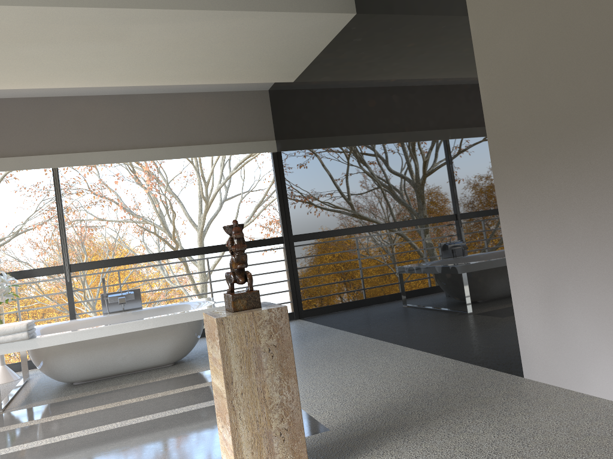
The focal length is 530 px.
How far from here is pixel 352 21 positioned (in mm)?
4513

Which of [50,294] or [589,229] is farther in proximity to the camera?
[50,294]

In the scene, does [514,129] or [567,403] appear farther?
[514,129]

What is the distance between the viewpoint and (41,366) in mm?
4465

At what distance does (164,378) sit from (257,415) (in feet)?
8.46

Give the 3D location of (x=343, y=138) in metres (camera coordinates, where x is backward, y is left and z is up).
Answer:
(-4.94, -0.35, 0.79)

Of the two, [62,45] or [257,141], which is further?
[257,141]

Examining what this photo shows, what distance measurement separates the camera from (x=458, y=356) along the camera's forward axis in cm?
363

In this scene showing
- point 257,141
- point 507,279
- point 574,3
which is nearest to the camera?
point 574,3

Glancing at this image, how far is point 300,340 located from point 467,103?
2971 millimetres

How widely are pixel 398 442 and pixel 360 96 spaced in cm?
299

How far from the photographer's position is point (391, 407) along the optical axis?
2844 millimetres

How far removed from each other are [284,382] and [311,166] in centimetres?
391

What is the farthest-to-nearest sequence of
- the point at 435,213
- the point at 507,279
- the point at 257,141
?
1. the point at 257,141
2. the point at 435,213
3. the point at 507,279

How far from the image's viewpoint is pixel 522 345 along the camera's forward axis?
3026mm

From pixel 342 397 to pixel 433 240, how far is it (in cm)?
128

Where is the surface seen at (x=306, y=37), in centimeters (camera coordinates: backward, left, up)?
(-479, 0, 168)

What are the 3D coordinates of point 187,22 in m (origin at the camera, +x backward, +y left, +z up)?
(-4.15, 0.93, 1.58)

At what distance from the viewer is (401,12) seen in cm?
379

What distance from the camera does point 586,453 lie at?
2.01 metres

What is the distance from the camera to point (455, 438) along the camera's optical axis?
91.4 inches

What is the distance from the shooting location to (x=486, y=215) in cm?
319

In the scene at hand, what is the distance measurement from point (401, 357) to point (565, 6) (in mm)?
2543
